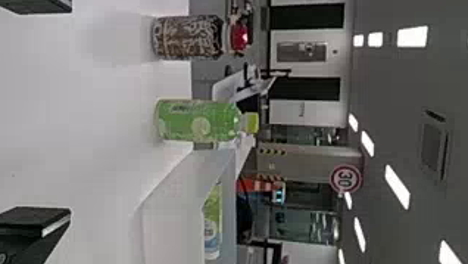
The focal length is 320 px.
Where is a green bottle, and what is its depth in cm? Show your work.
Pixel: (197, 121)
Edges: (158, 121), (258, 121)
Size in the image = 258 - 158 = 100 px
Actual size ≈ 14.9 cm
Depth = focal length · actual size / size in the image = 320 · 14.9 / 100 = 47.7 cm
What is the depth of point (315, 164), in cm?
762.5
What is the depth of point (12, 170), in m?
0.233
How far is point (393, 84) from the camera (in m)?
5.357
